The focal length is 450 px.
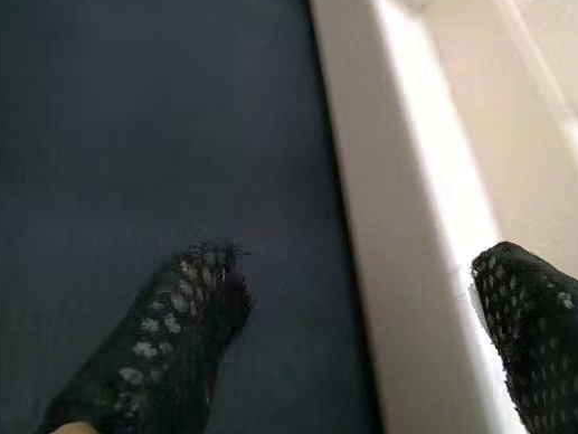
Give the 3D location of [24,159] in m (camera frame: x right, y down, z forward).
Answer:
(-0.070, -0.015, 0.124)

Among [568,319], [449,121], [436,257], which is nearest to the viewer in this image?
[568,319]

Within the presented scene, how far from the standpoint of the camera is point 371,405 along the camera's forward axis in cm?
11.2

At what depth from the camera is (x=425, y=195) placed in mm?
103

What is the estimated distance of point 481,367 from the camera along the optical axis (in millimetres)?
88

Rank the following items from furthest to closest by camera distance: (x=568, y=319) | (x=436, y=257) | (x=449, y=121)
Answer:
(x=449, y=121) > (x=436, y=257) > (x=568, y=319)

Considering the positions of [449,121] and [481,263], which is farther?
[449,121]

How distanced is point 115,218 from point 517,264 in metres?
0.099

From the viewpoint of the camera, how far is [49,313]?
0.106 m

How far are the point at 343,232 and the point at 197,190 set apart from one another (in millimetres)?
47

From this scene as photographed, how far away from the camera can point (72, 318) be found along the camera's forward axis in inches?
4.22

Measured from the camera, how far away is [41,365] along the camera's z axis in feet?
0.329

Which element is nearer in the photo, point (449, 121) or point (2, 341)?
point (2, 341)

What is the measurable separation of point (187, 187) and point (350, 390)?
0.073 m

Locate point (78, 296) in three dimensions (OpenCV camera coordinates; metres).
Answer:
(-0.050, 0.019, 0.110)

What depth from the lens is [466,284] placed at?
0.309 ft

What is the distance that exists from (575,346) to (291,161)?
10.5 centimetres

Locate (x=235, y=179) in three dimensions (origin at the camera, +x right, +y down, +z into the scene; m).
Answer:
(-0.017, -0.012, 0.142)

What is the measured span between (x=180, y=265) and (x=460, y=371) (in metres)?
0.059

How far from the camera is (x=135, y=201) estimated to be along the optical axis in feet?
0.420

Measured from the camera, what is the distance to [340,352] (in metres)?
0.117

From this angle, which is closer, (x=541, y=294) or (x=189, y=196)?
(x=541, y=294)
